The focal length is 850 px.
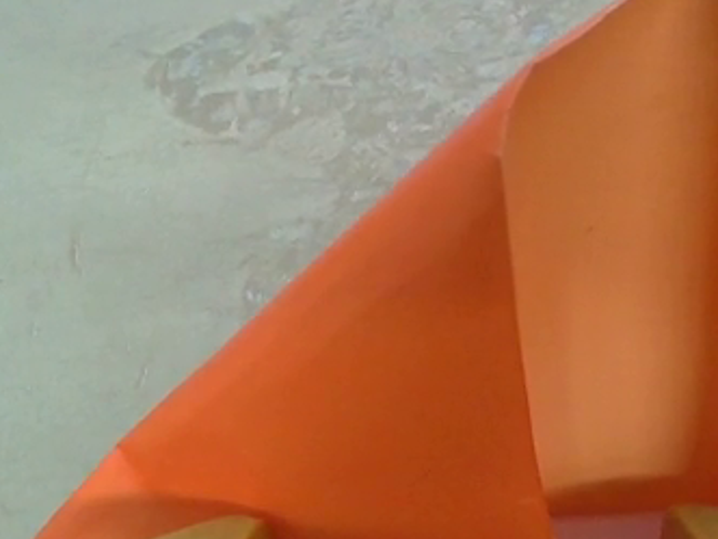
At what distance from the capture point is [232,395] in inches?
3.49

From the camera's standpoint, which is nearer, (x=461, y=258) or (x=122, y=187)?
(x=461, y=258)

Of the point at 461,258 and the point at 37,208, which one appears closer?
the point at 461,258

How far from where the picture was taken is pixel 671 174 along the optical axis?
0.082 meters

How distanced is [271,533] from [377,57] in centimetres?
31.4

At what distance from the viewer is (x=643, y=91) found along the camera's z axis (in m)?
0.081

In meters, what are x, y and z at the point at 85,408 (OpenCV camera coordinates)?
(-0.089, 0.045, 0.290)

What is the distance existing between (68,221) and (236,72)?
100mm

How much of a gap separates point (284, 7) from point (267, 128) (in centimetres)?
8.4

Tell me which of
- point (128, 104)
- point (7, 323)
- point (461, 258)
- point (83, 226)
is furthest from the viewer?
point (128, 104)

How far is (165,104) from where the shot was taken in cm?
37.7

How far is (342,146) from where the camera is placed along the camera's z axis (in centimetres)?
34.9

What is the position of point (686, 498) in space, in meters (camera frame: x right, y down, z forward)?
(0.036, 0.026, 0.091)

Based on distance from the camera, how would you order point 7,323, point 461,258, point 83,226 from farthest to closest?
point 83,226
point 7,323
point 461,258

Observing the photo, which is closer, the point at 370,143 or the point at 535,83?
the point at 535,83

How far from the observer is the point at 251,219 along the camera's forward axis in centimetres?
33.1

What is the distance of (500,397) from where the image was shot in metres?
0.084

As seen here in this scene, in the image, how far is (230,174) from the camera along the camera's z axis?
0.347m

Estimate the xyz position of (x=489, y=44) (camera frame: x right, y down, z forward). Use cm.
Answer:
(6.0, -10.3, 37.7)

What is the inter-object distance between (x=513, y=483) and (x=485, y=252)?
2.5 cm

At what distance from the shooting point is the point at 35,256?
0.333 meters
